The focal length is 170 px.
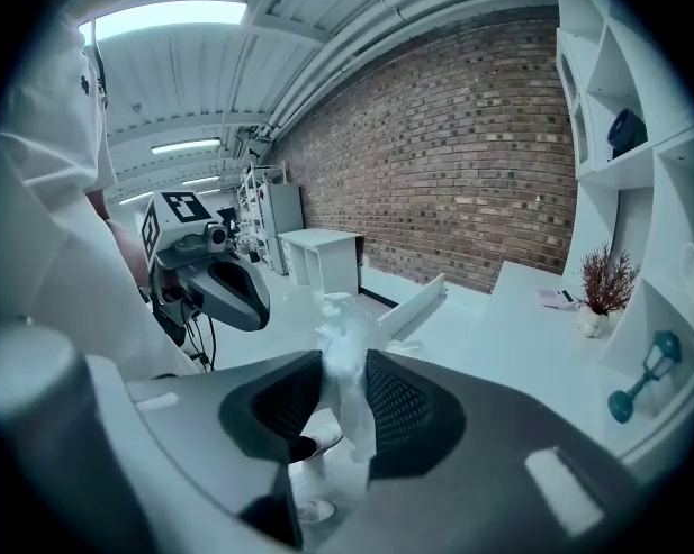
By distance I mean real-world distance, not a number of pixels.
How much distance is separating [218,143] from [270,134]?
0.978 metres

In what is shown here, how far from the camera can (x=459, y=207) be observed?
3.349ft

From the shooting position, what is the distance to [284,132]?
8.194ft

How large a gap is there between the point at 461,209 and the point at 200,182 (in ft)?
24.066

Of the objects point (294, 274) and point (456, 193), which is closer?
point (456, 193)

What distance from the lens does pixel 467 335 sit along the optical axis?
0.533 metres

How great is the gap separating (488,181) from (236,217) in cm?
830.3

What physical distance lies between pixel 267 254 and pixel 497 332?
3.618m

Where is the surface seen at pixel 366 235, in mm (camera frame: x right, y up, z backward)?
(215, 468, -1863)

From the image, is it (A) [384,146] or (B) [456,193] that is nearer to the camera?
(B) [456,193]

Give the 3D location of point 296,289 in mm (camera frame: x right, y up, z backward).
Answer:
(-723, -179, -2368)

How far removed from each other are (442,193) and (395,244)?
2.088 feet

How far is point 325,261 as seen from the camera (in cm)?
168.3

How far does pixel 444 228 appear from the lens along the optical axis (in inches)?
45.81

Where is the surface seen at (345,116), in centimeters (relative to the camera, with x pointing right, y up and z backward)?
(-1.3, 177.9, -144.3)

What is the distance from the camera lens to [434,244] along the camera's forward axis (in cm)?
127.3

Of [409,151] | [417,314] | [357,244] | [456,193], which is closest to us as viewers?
[417,314]

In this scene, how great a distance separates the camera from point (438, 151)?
0.972m

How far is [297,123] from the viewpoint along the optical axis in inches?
84.11

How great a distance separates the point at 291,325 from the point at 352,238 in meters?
1.118

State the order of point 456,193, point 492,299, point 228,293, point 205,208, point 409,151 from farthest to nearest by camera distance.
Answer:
point 409,151, point 456,193, point 492,299, point 205,208, point 228,293

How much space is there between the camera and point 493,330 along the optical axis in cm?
38.9

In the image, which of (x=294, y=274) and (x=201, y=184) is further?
(x=201, y=184)
